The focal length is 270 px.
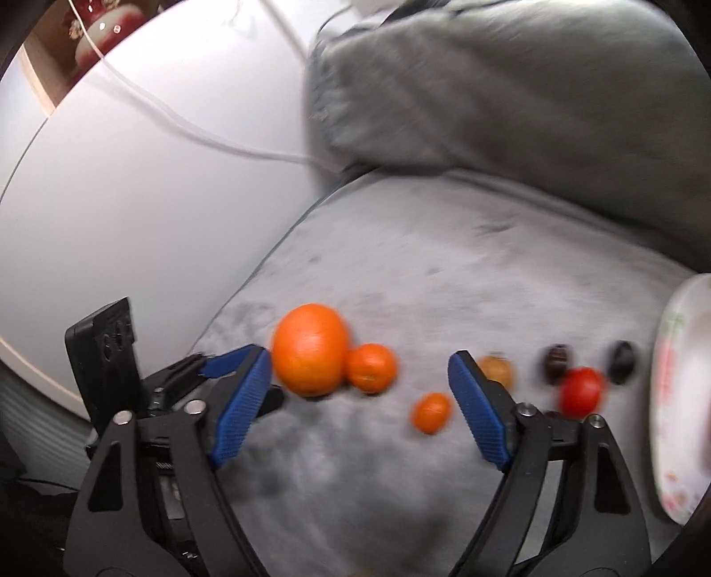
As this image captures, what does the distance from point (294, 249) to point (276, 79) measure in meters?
0.243

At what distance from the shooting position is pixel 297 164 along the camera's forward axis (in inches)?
14.27

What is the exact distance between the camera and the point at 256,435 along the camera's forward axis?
0.684 feet

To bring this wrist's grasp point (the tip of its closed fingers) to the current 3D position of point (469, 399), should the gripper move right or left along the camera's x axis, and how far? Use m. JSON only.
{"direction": "right", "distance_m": 0.040}

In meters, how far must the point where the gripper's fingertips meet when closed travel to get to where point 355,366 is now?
0.061

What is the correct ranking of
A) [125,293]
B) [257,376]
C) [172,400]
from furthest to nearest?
1. [125,293]
2. [172,400]
3. [257,376]

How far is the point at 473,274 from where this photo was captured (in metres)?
0.213

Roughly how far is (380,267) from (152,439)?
234 millimetres

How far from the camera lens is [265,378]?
0.337 ft

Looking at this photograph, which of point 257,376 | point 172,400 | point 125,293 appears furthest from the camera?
point 125,293

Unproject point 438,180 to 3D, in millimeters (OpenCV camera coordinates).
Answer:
(98, -120, 303)

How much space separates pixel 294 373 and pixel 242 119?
31.0 centimetres

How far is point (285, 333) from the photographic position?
0.634ft

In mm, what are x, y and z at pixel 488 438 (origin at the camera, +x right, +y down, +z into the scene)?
(41, 49, 68)

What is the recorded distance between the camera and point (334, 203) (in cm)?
37.3

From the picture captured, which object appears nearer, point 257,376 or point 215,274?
point 257,376

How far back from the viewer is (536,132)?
162 millimetres

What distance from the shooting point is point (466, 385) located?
91 mm

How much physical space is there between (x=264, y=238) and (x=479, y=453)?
36.1cm

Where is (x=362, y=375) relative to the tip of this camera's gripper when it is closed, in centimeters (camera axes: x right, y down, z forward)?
(0.3, 3.0, 5.2)

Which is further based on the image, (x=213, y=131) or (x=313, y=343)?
(x=213, y=131)

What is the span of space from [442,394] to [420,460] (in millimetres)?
48

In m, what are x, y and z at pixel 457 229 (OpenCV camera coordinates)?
(0.096, -0.048, 0.247)

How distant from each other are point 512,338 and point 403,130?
0.838 ft

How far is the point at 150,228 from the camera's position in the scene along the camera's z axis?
0.858 ft

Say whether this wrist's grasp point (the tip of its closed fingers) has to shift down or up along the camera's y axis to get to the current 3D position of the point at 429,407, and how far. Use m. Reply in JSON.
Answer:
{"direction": "down", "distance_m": 0.043}

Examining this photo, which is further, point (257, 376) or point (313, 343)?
point (313, 343)
